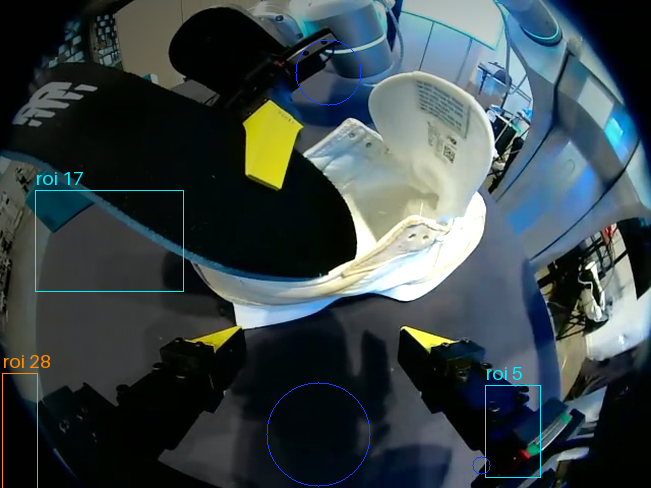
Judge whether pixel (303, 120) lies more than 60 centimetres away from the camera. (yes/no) No.
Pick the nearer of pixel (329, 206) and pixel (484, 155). Pixel (484, 155).
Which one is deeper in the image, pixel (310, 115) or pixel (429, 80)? Pixel (310, 115).
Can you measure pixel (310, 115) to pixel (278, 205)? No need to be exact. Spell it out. Thirty-four centimetres.
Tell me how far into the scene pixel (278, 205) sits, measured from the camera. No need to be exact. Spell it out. Nine centimetres.
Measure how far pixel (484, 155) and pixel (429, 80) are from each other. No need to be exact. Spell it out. Four centimetres.
